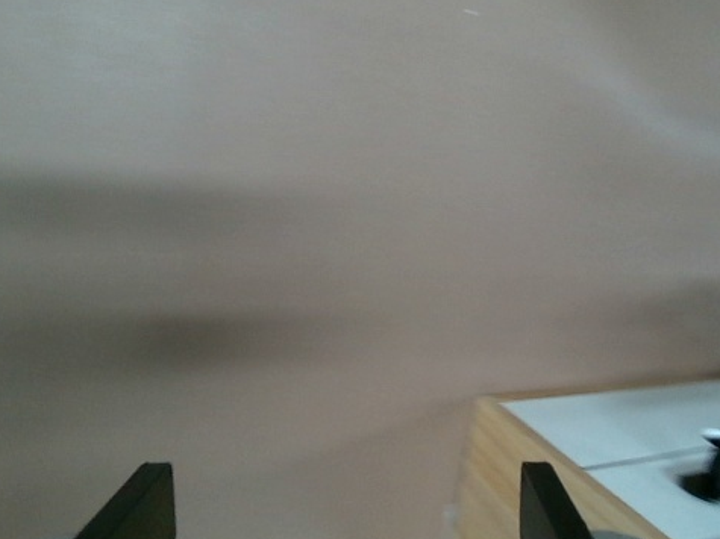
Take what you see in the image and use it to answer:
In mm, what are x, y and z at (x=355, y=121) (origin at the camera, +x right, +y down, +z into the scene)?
(-3, -96, 381)

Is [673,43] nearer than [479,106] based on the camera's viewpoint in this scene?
No

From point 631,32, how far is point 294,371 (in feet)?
1.18

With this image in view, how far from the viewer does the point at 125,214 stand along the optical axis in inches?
13.69

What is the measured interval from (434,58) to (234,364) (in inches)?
9.67

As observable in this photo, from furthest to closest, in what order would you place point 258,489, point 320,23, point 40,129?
point 258,489, point 320,23, point 40,129

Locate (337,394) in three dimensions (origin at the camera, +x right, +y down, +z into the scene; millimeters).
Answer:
(-16, 92, 438)

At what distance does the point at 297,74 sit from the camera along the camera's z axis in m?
0.36

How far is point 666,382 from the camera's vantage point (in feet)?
1.89

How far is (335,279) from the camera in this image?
410 mm

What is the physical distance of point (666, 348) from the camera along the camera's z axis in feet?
1.84

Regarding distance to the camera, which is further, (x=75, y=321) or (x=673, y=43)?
(x=673, y=43)

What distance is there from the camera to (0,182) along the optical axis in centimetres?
32.0

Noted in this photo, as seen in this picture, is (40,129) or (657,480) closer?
(40,129)

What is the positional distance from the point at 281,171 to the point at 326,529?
0.941 ft

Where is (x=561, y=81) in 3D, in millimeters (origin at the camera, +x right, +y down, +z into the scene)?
(151, -141, 428)

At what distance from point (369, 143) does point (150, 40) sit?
0.14 meters

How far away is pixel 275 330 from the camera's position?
405mm

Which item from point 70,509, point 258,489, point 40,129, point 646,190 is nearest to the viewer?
point 40,129

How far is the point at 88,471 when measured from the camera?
0.39 meters

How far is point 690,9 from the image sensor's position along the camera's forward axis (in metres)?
0.45

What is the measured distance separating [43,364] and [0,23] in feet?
0.62

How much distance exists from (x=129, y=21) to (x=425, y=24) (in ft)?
0.59
